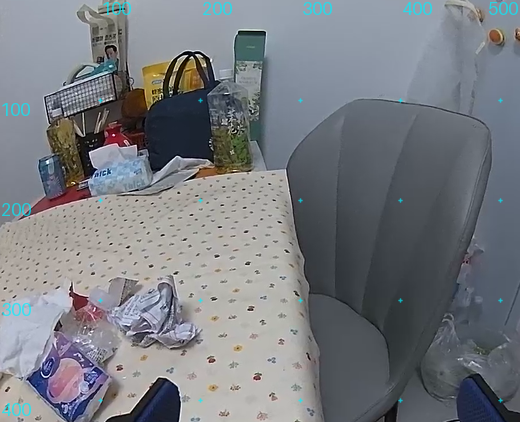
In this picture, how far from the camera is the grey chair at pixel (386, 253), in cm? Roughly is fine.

about 66 centimeters

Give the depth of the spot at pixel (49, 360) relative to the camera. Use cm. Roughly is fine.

about 24 centimeters

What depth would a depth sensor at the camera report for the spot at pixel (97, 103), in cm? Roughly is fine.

about 97 centimeters

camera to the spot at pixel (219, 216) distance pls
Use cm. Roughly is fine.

about 56 centimeters

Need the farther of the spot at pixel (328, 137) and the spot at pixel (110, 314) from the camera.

the spot at pixel (328, 137)

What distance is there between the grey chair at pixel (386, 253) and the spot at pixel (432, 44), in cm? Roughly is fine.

about 85 centimeters

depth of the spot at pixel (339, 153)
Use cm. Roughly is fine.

about 76 centimeters

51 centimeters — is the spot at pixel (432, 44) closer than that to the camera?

nope

